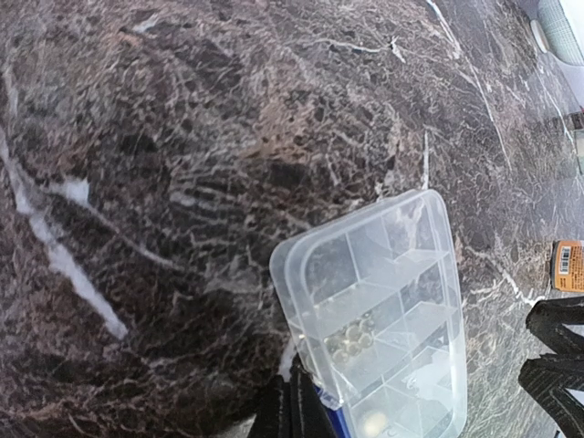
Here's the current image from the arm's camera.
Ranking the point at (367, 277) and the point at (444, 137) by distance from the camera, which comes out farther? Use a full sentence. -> Between the point at (367, 277) and the point at (444, 137), the object deeper in the scene is the point at (444, 137).
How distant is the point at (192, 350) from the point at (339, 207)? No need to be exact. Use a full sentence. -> The segment joining the point at (339, 207) and the point at (192, 350) has a length of 68 mm.
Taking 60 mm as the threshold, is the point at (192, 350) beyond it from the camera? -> yes
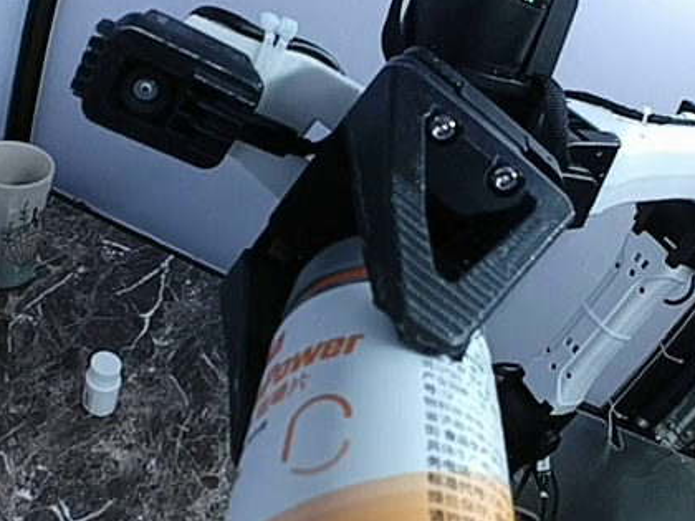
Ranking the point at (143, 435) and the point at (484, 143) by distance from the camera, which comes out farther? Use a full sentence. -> Between the point at (143, 435) and the point at (484, 143), the object deeper in the scene is the point at (143, 435).
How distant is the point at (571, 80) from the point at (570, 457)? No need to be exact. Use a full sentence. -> The segment joining the point at (570, 457) and the point at (571, 80) has a length of 495 mm.
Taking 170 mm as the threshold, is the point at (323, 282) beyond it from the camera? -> no
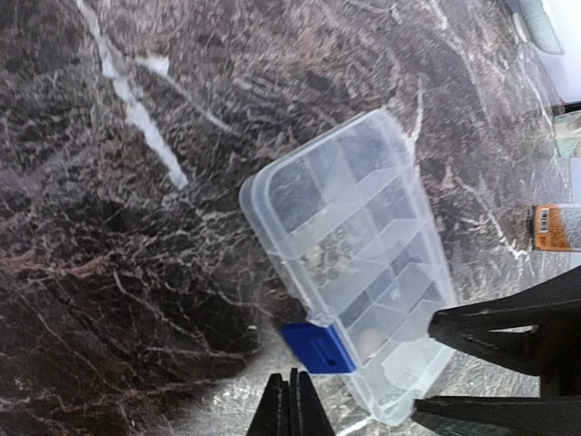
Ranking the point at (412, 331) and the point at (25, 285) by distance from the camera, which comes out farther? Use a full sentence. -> Between the point at (412, 331) and the point at (25, 285), the object deeper in the scene is the point at (412, 331).
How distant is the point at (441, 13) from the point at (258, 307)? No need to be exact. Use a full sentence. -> The segment joining the point at (258, 307) and the point at (441, 13) has a length of 239 mm.
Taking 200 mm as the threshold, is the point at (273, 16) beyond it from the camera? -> no
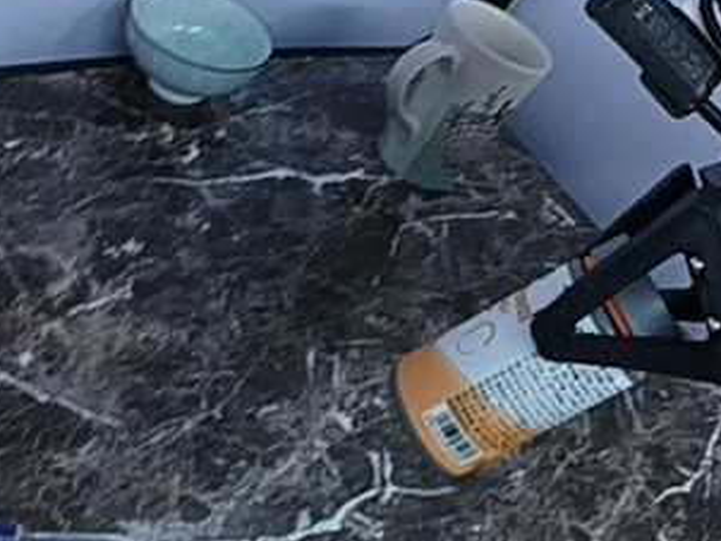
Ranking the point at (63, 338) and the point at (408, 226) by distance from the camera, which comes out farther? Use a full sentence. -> Between the point at (63, 338) and the point at (408, 226), the object deeper in the scene is the point at (408, 226).
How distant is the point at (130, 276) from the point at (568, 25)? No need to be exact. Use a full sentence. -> The segment joining the point at (568, 25) and the point at (130, 276) has a length of 575 mm.
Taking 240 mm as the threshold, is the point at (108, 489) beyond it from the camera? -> yes
